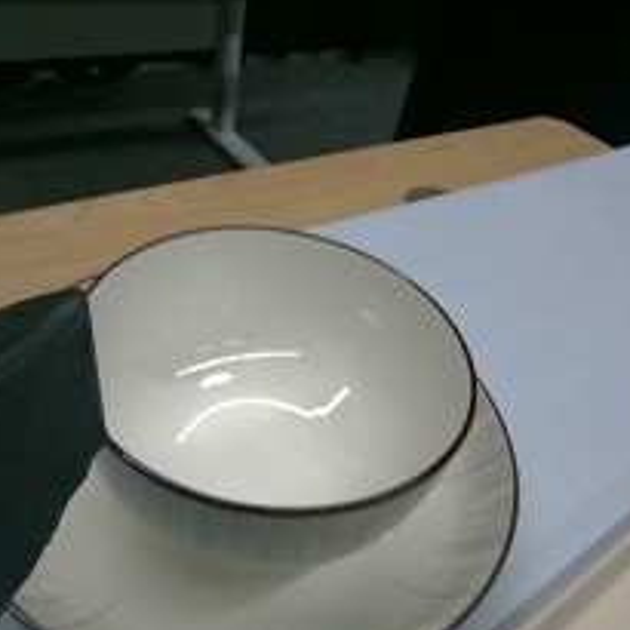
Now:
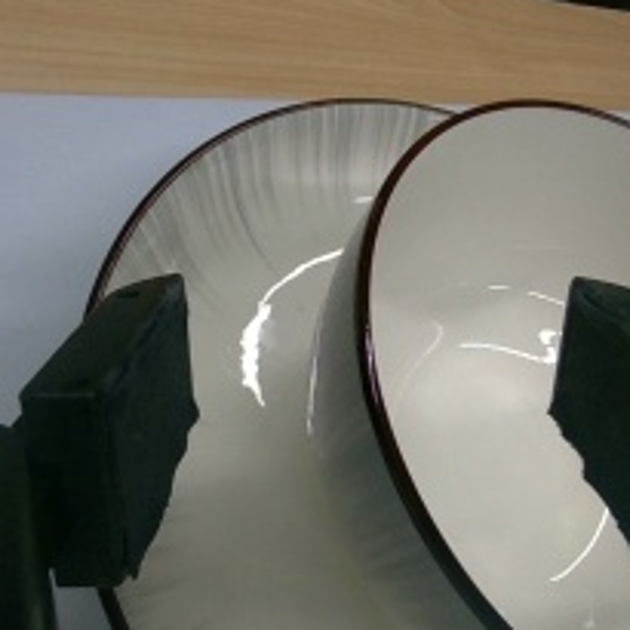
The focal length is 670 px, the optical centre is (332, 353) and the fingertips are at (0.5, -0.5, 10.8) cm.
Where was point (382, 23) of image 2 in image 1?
[165, 216]
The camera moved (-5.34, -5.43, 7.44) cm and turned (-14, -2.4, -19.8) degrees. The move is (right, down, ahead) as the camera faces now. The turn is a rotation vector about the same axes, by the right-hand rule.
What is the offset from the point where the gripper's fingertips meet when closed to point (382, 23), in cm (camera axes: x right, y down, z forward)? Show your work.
In image 1: (165, 216)
Lens distortion: small
Without the rotation = (165, 216) rotated by (14, 2.4, 19.8) degrees = (270, -12)
Disparity in x = 270 - 382 = -112 px
Pixels from centre = 270 - 332 = -62 px
Depth = (focal length · move right - pixels from centre · move ahead) / disparity = (670 · (-5.34) - (-62) · 7.44) / (-112) = (-3577.8 - (-461.28)) / (-112) = -3116.52 / (-112) = 27.8 cm
Right of the camera ≈ 2.1 cm
Down from the camera ≈ -13.9 cm
From the fingertips = (right, down, depth) - fingertips = (2.1, -13.9, 27.8) - (0.5, -0.5, 10.8) = (1.6, -13.4, 17.0) cm
Would closing now pinch that exact spot? no
